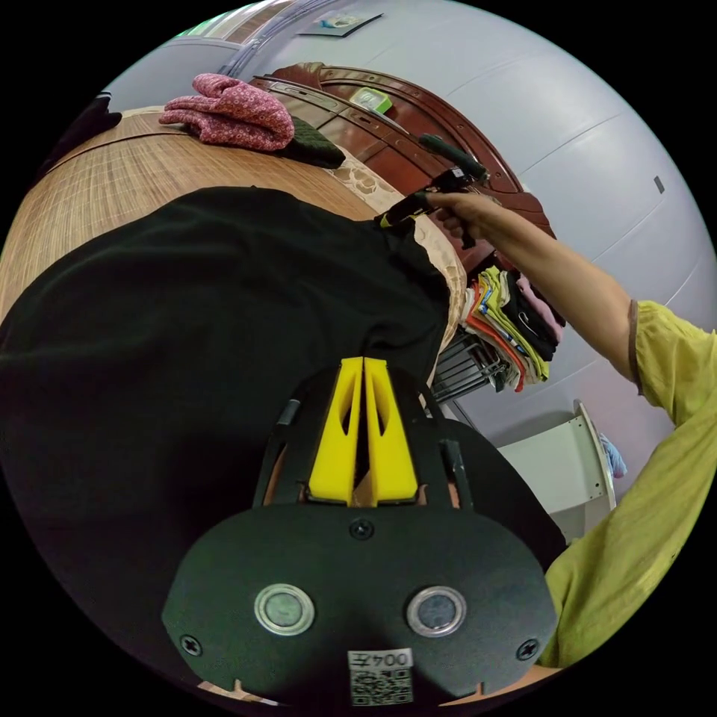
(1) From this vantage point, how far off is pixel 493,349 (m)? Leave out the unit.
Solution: 0.976
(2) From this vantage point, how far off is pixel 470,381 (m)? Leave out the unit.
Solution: 1.246
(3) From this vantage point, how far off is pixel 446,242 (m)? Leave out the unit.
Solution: 0.991
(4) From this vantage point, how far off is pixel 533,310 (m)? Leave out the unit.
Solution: 0.755
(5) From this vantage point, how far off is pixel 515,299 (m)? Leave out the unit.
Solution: 0.798
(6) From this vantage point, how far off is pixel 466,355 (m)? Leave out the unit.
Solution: 1.149
